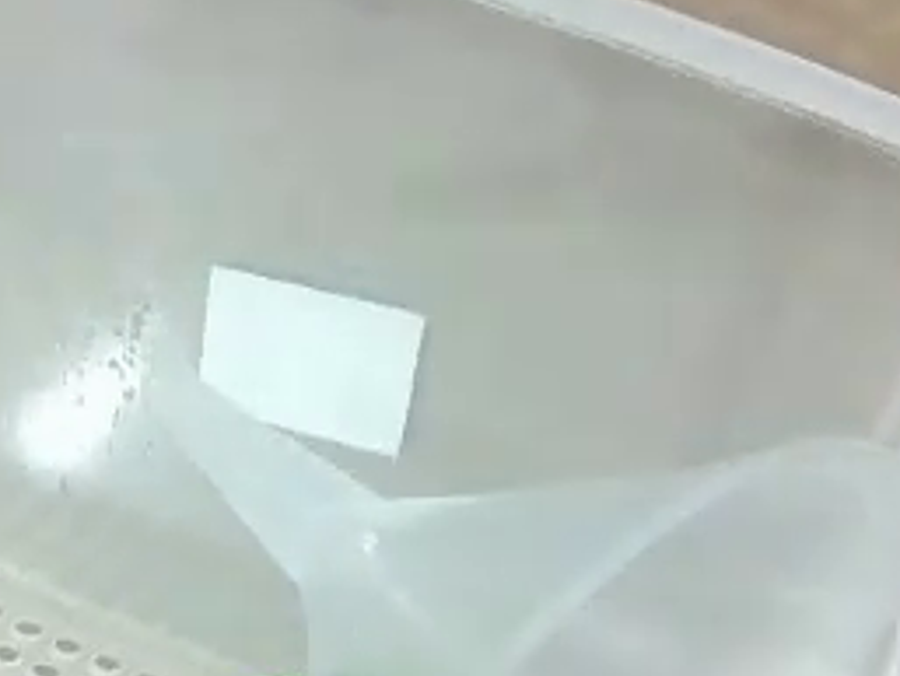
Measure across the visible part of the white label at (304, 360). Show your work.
Real size: about 4.9 cm
Edges: (205, 337), (410, 386)
Size in pixels = sqrt((410 - 205)^2 + (386 - 337)^2) = 211 px
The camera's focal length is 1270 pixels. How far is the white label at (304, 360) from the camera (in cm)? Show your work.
Depth = focal length * real size / size in pixels = 1270 * 4.9 / 211 = 29.5 cm
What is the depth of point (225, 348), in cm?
29.2
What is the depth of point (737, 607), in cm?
27.7
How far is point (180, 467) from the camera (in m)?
0.311
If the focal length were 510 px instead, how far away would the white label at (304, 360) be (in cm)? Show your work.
Depth = focal length * real size / size in pixels = 510 * 4.9 / 211 = 11.8 cm
